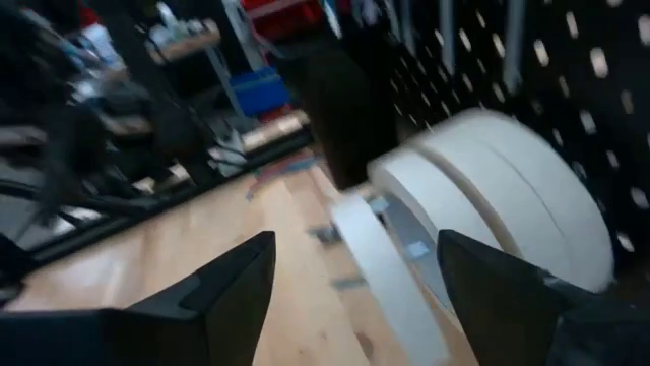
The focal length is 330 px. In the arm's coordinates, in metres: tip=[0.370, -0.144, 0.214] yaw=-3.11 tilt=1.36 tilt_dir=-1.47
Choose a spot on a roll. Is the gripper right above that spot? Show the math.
Roll: at (483, 126)
Going straight down, the gripper lands at: (392, 335)
Gap right in the picture ≈ 0.068 m
Gap up in the picture ≈ 0.072 m
Picture right, in the arm's axes = (cos(yaw), sin(yaw)) = (cos(-3.11), sin(-3.11)) = (-1.000, -0.032)
Picture up, in the arm's axes = (-sin(yaw), cos(yaw)) = (0.032, -1.000)
Move = gap right · picture right + gap up · picture up = 0.068 · (-1.000, -0.032) + 0.072 · (0.032, -1.000) = (-0.066, -0.074) m
Target = tip + move = (0.370, -0.144) + (-0.066, -0.074) = (0.304, -0.218) m
Length of the move = √((-0.066)² + (-0.074)²) = 0.099 m
Lined up (within 0.02 m)? 0.099 ≥ 0.02, so no
